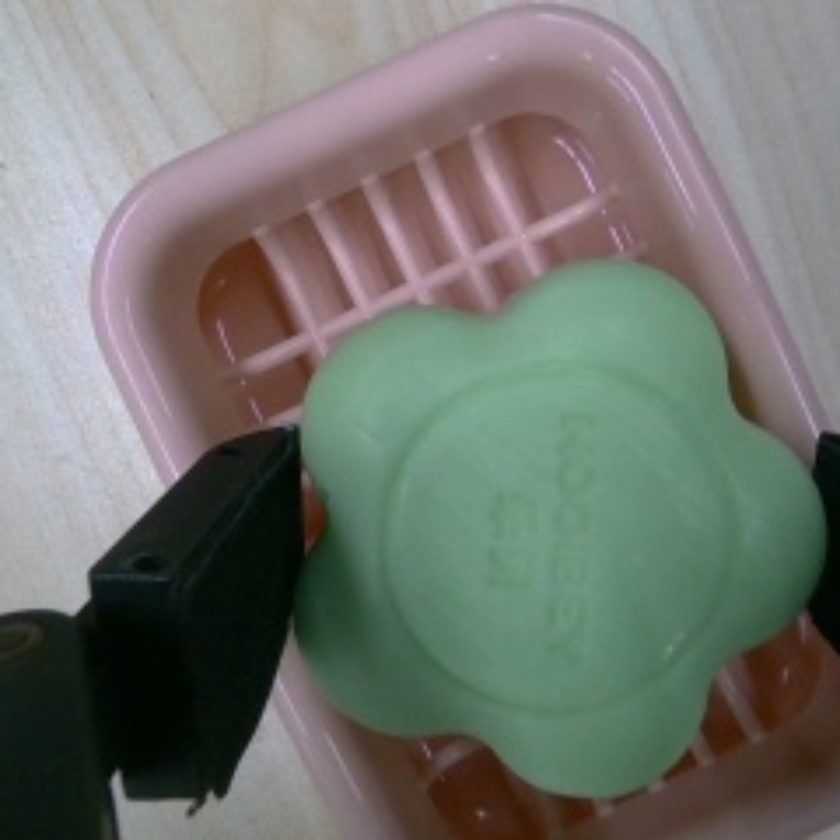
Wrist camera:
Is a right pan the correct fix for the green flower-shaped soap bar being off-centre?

yes

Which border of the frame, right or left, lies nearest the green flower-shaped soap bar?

right

